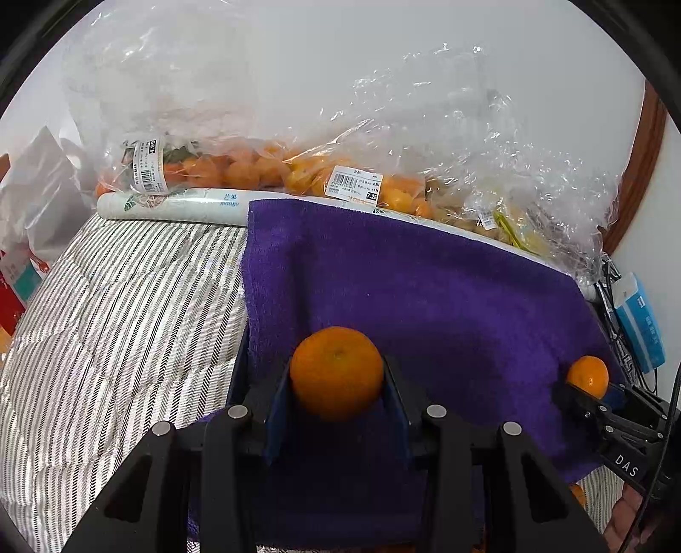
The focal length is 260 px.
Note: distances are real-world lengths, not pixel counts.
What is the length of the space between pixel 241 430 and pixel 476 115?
1.242ft

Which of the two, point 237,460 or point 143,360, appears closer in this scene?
point 237,460

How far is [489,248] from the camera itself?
8.31 inches

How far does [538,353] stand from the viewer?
0.177 m

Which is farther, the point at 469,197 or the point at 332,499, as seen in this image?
the point at 469,197

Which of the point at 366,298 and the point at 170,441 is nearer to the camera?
the point at 170,441

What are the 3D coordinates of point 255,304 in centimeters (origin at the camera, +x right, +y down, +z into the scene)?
(-4.0, 0.5, 12.4)

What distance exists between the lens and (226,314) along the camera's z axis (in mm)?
161

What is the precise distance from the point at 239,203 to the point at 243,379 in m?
0.157

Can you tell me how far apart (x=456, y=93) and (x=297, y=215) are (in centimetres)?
25.0

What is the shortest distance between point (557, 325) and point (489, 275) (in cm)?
10.7

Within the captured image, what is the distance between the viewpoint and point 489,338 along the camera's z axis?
0.585ft

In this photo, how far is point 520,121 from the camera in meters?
0.237

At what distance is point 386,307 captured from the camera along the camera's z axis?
181 mm

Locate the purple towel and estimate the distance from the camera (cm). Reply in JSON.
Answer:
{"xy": [426, 298], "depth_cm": 19.4}

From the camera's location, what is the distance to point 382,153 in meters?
0.257

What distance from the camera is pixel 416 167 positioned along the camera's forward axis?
0.269m

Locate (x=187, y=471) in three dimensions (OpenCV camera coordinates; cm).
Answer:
(-4.6, 5.5, 5.8)
